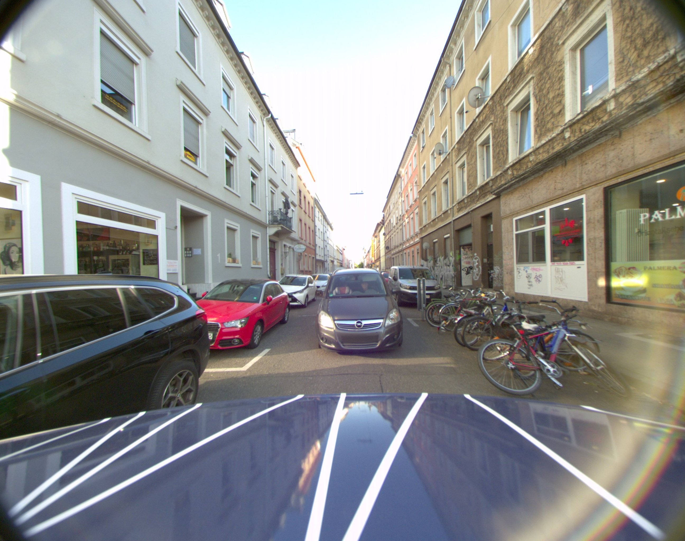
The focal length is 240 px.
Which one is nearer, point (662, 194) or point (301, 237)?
point (662, 194)

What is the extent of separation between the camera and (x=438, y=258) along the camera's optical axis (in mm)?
18863

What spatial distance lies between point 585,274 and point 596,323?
4.07 feet

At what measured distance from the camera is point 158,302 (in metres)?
2.64

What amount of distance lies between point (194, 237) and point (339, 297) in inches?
267

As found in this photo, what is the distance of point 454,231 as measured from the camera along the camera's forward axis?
14763 millimetres

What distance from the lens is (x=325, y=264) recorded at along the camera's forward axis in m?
43.0

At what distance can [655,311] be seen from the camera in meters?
4.86

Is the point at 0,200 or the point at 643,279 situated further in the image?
the point at 643,279

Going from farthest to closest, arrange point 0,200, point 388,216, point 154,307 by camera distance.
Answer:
point 388,216 > point 0,200 > point 154,307

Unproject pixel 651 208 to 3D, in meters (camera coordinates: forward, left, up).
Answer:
(6.96, -8.90, 1.87)

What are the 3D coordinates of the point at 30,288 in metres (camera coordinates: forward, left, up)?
(4.33, 5.65, -0.27)

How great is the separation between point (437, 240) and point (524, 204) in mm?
9830

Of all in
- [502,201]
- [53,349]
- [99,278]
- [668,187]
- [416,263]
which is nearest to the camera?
[53,349]

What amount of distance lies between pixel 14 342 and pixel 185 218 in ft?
30.1

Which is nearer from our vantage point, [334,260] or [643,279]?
[643,279]

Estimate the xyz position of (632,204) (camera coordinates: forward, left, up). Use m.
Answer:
(5.62, -6.75, 1.61)

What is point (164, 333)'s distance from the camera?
2564 millimetres

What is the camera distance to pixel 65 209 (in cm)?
488

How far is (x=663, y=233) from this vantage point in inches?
329

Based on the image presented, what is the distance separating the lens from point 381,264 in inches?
2499

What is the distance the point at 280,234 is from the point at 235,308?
532 inches

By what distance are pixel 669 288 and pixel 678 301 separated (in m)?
0.26
